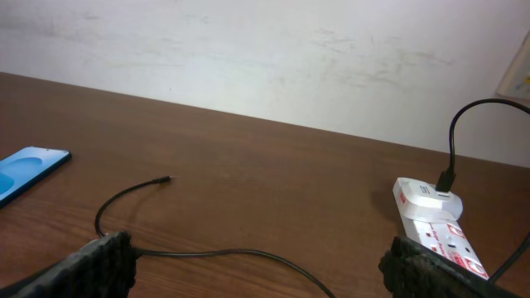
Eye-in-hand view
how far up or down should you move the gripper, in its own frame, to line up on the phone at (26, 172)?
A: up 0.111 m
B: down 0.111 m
B
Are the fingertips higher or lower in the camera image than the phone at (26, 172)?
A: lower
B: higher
A
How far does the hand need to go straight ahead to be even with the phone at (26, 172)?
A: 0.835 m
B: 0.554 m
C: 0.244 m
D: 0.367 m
C
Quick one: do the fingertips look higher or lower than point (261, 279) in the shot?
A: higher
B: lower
A
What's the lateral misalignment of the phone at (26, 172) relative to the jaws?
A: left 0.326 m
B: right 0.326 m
A
